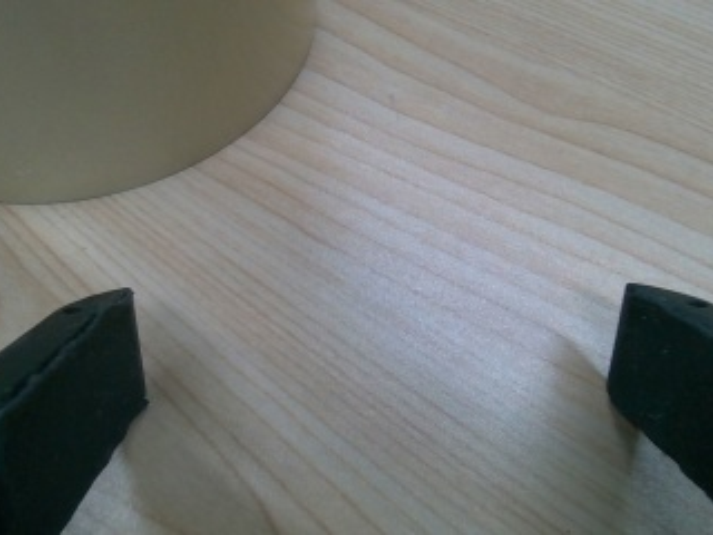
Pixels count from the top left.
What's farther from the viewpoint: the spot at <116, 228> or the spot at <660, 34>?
The spot at <660, 34>

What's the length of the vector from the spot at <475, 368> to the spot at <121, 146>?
Around 3.6 in

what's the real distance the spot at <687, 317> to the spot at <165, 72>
Around 4.0 in

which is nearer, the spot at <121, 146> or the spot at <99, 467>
The spot at <99, 467>

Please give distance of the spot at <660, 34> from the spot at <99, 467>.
Around 7.2 in

